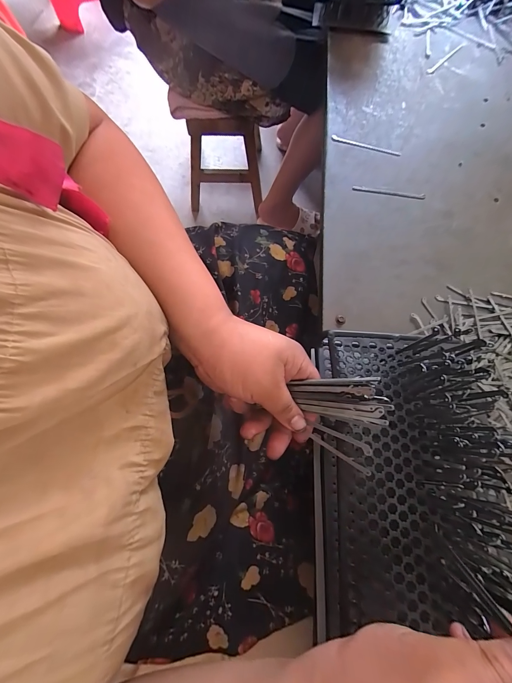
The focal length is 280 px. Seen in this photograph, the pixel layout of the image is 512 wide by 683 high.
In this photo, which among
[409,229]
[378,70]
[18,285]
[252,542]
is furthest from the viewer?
[378,70]

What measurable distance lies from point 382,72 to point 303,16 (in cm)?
23.5

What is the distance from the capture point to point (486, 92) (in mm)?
504

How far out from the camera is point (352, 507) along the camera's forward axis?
0.753 ft

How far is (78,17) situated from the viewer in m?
1.098

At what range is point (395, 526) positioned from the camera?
22.9cm

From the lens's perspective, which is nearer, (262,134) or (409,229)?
(409,229)

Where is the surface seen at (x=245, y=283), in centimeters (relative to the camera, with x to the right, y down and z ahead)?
(-1.6, -8.9, 43.0)

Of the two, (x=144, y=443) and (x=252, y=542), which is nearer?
(x=144, y=443)

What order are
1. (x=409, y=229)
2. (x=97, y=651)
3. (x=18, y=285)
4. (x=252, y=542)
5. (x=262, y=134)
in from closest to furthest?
(x=18, y=285)
(x=97, y=651)
(x=252, y=542)
(x=409, y=229)
(x=262, y=134)

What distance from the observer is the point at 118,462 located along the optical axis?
184 mm

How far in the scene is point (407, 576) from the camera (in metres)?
0.218

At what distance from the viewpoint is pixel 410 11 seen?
22.74 inches

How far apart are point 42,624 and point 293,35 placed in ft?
2.928

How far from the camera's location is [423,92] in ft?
1.626

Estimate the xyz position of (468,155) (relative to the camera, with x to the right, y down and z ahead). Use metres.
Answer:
(0.347, -0.304, 0.458)

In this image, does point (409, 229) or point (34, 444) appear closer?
point (34, 444)

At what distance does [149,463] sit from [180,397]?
7.4cm

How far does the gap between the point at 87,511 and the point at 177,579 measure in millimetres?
187

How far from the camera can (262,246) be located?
0.464 m

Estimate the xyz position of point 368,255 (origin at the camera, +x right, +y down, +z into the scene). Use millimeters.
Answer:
(164, -125, 411)

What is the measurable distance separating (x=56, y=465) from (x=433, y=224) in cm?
52.1

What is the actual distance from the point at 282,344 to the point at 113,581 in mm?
184
